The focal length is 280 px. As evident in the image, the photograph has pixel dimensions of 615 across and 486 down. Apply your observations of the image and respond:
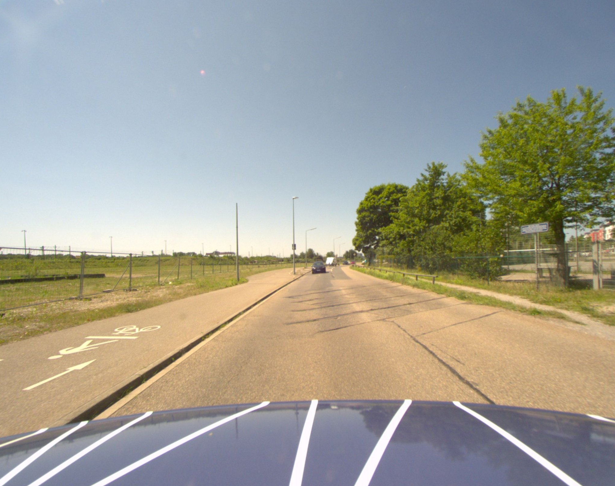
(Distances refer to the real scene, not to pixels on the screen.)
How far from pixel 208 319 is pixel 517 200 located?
1420 centimetres

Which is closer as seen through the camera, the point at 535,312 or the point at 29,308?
the point at 535,312

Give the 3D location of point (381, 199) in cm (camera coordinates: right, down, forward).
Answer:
(1360, -773, 5093)

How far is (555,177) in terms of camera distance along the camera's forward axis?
13.0 m

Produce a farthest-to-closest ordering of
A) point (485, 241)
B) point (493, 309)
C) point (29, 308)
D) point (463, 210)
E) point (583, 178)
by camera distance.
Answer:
point (463, 210) → point (485, 241) → point (583, 178) → point (29, 308) → point (493, 309)

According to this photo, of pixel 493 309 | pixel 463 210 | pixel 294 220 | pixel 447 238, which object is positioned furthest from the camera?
pixel 294 220

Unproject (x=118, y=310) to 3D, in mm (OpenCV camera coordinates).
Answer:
(-6160, 2226, 9045)

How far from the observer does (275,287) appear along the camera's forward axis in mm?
16418

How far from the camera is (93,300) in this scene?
12051 millimetres

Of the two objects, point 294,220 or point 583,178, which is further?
point 294,220

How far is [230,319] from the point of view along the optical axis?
7.66m

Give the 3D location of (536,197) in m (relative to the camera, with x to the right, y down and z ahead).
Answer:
(10.42, -2.03, 12.46)

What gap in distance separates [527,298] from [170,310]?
1278cm

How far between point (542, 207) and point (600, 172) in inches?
106

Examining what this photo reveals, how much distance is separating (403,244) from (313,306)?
25.8 meters

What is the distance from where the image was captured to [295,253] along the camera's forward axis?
102ft

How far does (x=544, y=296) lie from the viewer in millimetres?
9926

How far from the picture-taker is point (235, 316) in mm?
7877

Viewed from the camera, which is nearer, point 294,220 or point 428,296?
point 428,296

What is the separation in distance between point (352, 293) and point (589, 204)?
37.1 feet

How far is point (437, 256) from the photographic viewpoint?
2216 cm

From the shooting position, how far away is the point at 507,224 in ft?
48.7

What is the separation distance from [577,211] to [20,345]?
19239 millimetres
